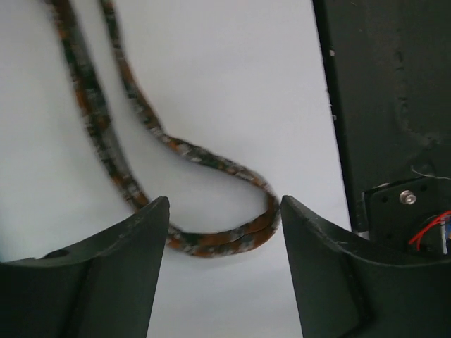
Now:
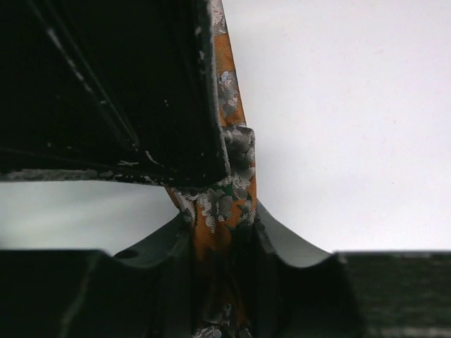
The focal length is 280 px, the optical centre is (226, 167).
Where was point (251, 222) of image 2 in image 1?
on the gripper
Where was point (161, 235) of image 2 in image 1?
on the gripper
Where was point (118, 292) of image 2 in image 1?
on the gripper
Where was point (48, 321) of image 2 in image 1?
on the gripper
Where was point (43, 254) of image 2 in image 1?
on the gripper
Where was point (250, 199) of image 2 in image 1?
moved
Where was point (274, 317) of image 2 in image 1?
on the gripper
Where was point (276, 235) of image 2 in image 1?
on the gripper
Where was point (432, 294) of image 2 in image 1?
on the gripper
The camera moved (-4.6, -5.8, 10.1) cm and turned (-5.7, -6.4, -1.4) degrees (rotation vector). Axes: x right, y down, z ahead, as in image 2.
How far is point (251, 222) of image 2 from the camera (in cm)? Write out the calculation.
Match in image 1: it moves with the camera, so can't triangulate
Depth ≈ 11.7 cm
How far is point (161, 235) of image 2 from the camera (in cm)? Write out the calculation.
Match in image 1: it moves with the camera, so can't triangulate
Depth ≈ 9.5 cm
